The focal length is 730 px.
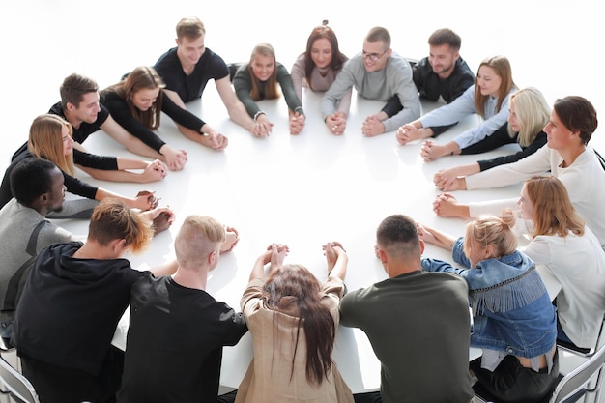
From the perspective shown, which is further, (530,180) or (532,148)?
(532,148)

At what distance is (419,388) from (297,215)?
1.30 m

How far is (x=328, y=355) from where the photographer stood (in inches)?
101

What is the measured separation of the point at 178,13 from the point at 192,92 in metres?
2.94

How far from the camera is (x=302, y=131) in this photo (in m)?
4.39

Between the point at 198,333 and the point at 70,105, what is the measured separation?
179 cm

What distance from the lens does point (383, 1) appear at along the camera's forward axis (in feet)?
24.7

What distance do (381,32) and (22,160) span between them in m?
2.27

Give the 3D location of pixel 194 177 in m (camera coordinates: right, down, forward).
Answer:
(-0.58, -0.13, 3.92)

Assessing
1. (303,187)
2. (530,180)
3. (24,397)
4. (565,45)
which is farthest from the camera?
(565,45)

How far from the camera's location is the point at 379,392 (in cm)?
286

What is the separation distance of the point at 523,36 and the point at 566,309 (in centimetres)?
422

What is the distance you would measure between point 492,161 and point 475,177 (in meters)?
0.15

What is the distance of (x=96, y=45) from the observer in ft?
21.5

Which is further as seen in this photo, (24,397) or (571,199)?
(571,199)

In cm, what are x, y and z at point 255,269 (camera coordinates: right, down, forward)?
(-20, 29, 308)

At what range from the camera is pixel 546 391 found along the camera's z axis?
2807mm

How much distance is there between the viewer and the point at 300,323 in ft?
8.30

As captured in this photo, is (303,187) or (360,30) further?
(360,30)

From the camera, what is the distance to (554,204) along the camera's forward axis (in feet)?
9.80

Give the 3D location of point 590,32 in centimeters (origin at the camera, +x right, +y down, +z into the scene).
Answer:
(267, -157, 673)

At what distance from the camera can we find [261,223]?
139 inches

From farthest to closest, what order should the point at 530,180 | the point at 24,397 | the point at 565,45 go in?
1. the point at 565,45
2. the point at 530,180
3. the point at 24,397
